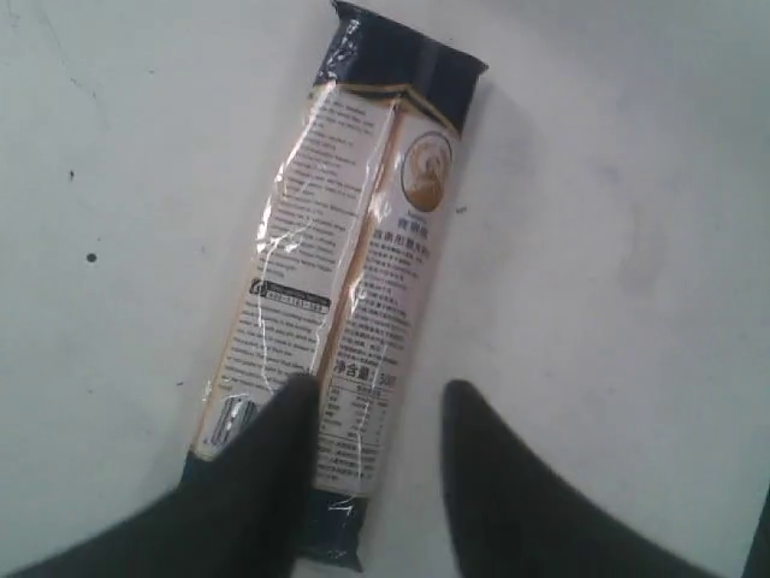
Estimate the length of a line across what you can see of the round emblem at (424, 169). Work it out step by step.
Physical span ≈ 4.4 cm
Endpoints: (415, 209), (434, 133)
Span in pixels = √((434 - 415)² + (209 - 133)²) = 78 px
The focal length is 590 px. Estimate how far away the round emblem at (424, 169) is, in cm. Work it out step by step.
Distance from the camera = focal length × physical span / span in pixels = 590 × 4.4 / 78 = 33.3 cm
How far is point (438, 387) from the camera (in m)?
0.330
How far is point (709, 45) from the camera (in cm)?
43.2
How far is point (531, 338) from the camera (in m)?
0.350
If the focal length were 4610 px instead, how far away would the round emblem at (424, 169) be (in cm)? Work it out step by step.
Distance from the camera = focal length × physical span / span in pixels = 4610 × 4.4 / 78 = 260.1 cm
